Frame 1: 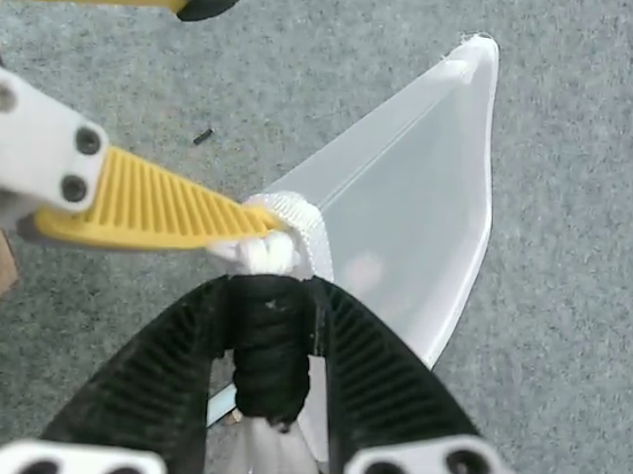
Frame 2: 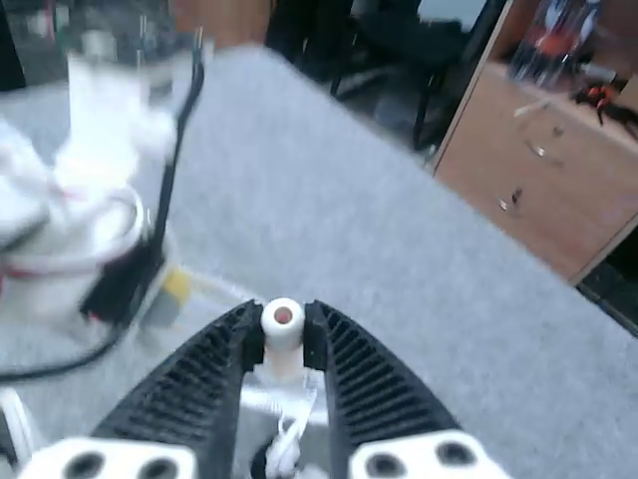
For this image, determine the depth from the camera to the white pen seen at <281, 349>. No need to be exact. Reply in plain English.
The depth at the white pen seen at <281, 349> is 13 centimeters.

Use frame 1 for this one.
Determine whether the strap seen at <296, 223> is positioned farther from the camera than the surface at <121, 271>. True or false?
False.

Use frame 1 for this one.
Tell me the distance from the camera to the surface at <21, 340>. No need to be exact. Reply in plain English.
The surface at <21, 340> has a depth from the camera of 28 centimeters.

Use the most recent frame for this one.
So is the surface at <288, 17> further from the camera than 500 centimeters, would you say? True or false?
False.

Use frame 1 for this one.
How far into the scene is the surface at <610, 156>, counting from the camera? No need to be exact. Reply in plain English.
The picture puts the surface at <610, 156> at a depth of 36 centimeters.

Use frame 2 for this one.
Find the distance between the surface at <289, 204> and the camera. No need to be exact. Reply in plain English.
The depth at the surface at <289, 204> is 49 centimeters.

